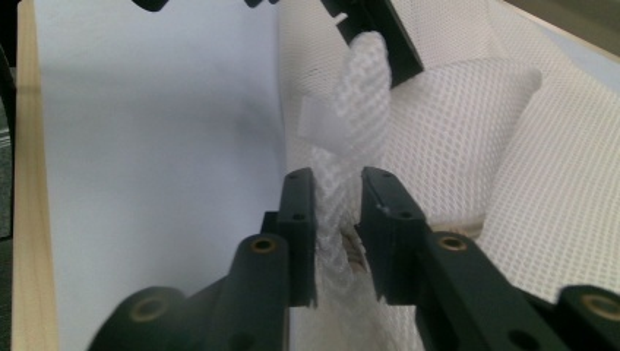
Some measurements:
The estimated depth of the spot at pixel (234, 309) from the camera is 5.3 cm.
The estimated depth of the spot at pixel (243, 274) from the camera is 6.1 cm.
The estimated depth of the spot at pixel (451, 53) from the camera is 29.2 cm.
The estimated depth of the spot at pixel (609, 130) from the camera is 24.5 cm.
